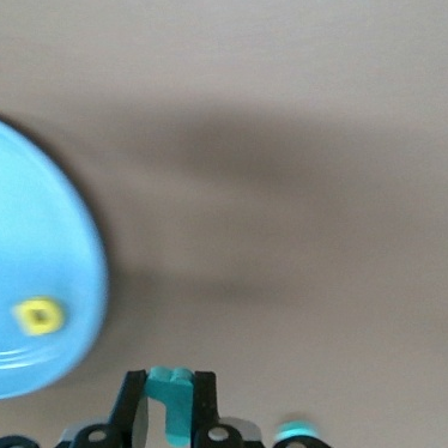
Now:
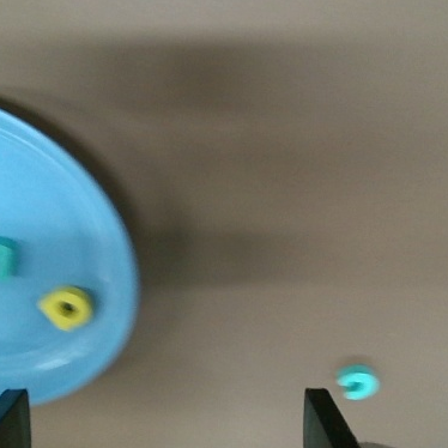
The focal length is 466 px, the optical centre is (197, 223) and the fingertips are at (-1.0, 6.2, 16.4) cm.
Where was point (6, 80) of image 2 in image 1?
[26, 111]
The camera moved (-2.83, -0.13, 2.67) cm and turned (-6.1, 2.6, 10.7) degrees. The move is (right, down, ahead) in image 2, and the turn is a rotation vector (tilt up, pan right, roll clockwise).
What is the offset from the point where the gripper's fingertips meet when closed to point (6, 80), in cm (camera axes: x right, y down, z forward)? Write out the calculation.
Same point in image 1: (26, 111)
Lens distortion: small
Without the rotation = (26, 111) rotated by (6.1, -2.6, -10.7) degrees = (-27, 92)
Parallax in x = -27 − 6 = -33 px
Pixels from centre = -27 − 197 = -224 px
Depth = (focal length × move right − pixels from centre × move ahead) / parallax = (466 × (-2.83) − (-224) × 2.67) / (-33) = (-1318.78 − (-598.08)) / (-33) = -720.7 / (-33) = 21.8 cm
Right of the camera = (x − centre x) × depth / focal length = (6 − 197) × 21.8 / 466 = -8.9 cm
Down from the camera = (y − centre y) × depth / focal length = (80 − 223) × 21.8 / 466 = -6.7 cm
Offset = (right, down, depth) − fingertips = (-8.9, -6.7, 21.8) − (-1.0, 6.2, 16.4) = (-7.9, -12.9, 5.4) cm
If I closed now, would that point be between the fingertips? no
